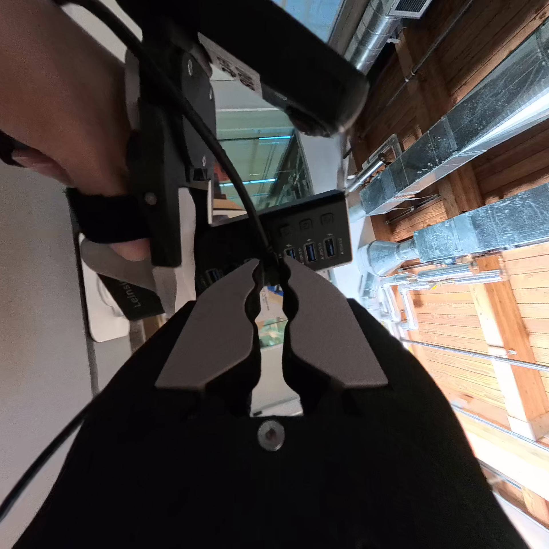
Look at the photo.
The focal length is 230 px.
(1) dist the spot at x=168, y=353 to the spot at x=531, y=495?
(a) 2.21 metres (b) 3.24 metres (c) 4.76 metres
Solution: b
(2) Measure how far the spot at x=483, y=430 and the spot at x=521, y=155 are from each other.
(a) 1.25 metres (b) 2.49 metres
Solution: b
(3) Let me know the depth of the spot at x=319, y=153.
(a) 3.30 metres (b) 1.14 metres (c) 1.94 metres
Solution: a
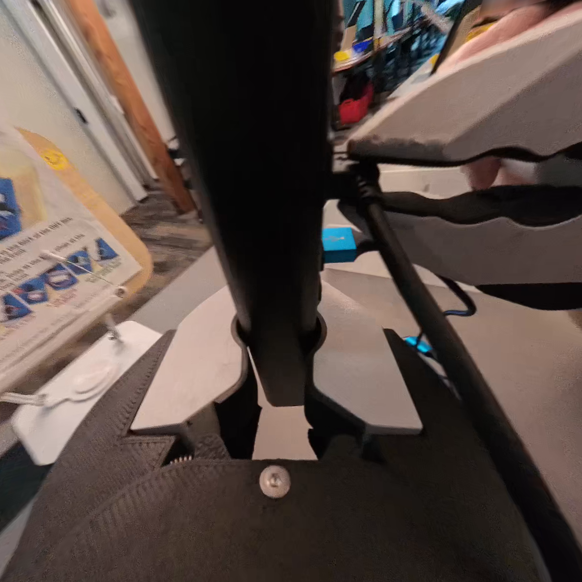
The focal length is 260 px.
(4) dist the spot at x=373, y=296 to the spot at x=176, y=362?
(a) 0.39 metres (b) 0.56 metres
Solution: a
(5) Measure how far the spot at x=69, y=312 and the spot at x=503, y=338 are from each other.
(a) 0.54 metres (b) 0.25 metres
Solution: a
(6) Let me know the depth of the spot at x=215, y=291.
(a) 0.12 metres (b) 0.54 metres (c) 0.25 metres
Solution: b
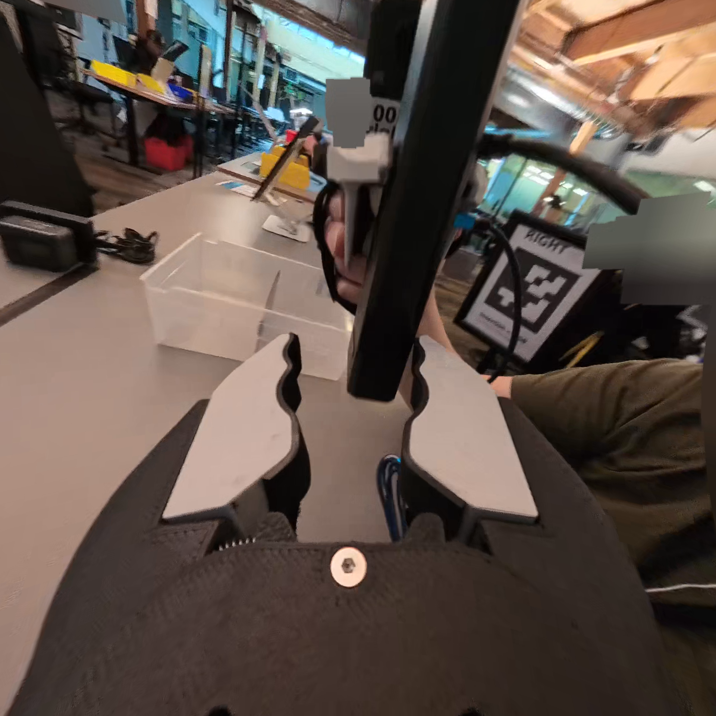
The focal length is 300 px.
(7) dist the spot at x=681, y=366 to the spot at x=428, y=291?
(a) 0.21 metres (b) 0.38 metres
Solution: b
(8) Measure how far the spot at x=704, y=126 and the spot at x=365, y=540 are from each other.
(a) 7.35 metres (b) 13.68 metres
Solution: a
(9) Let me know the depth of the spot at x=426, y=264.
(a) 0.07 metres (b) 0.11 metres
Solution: b
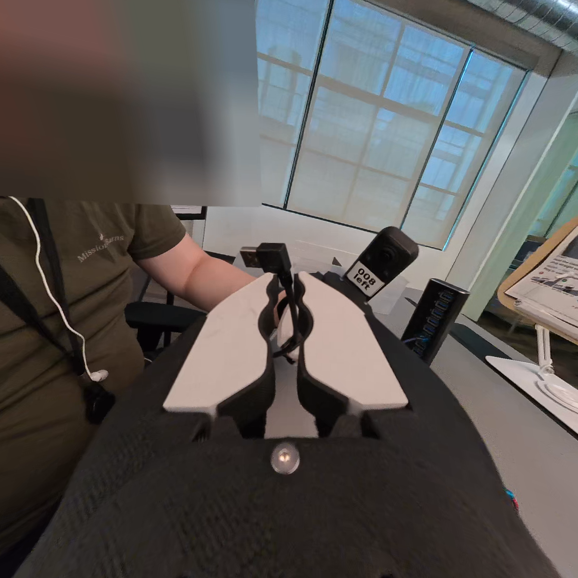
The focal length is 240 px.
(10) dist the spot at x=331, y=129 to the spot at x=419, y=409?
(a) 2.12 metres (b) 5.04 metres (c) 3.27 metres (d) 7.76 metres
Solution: c
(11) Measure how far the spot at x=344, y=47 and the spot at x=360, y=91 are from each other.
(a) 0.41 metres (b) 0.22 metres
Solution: a
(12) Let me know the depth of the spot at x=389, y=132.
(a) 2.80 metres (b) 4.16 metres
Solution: a
